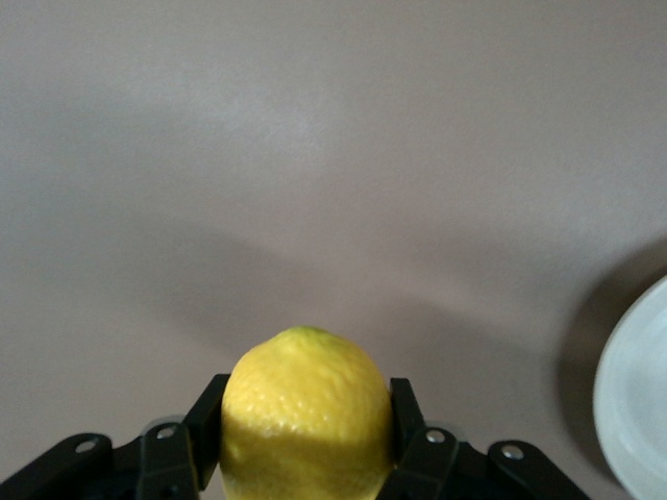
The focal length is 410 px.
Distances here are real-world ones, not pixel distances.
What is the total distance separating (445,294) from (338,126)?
13.3 centimetres

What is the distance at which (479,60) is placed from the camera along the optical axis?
0.809ft

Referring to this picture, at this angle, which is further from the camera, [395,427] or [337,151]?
[337,151]

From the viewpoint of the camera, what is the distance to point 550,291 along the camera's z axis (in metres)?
0.26

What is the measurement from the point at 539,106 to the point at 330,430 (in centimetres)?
22.9

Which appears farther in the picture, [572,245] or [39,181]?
[39,181]

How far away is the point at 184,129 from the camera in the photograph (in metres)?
0.28

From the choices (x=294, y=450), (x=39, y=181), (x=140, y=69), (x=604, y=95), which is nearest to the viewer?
(x=294, y=450)

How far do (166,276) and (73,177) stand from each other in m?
0.10

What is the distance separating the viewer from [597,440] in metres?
0.28

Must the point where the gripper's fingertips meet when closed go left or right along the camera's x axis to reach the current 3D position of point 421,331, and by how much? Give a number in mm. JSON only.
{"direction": "right", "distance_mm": 69}

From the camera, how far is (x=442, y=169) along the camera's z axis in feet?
0.85

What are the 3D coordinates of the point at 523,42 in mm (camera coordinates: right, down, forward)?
(113, -128, 241)

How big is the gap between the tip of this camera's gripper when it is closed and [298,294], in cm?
12.9

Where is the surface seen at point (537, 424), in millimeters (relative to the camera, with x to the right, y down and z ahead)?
(140, 119, 281)

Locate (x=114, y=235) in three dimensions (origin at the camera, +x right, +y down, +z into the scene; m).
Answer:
(-0.166, -0.014, 0.300)

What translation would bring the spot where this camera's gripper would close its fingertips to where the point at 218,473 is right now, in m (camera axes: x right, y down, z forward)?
(-0.082, 0.109, 0.149)

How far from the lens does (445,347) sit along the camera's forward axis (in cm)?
28.0

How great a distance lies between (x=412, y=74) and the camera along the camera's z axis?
0.25 metres

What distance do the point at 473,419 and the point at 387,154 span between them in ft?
0.64

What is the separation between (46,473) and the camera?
0.312 feet

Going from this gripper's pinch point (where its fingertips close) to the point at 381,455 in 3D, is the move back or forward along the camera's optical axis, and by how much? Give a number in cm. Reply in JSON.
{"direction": "back", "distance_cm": 3.9}

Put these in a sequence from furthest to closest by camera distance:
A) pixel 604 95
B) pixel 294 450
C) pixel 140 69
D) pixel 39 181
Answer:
pixel 39 181, pixel 140 69, pixel 604 95, pixel 294 450

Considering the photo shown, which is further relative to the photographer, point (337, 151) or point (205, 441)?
point (337, 151)

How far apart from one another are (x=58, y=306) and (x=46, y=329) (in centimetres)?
2.4

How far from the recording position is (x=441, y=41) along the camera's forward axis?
0.25m

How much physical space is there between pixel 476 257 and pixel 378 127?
107 millimetres
